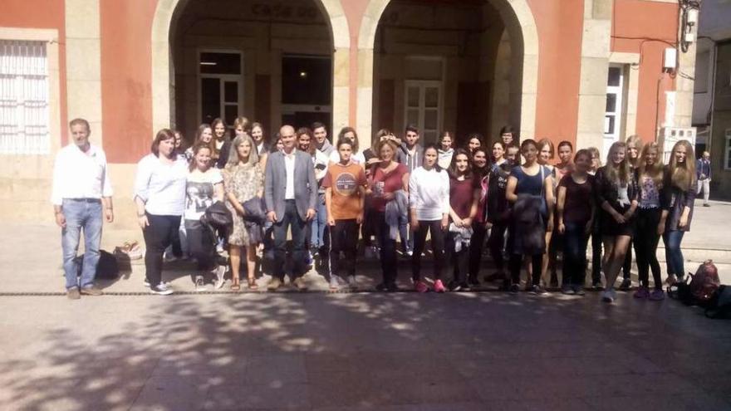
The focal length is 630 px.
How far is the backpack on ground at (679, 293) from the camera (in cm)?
707.8
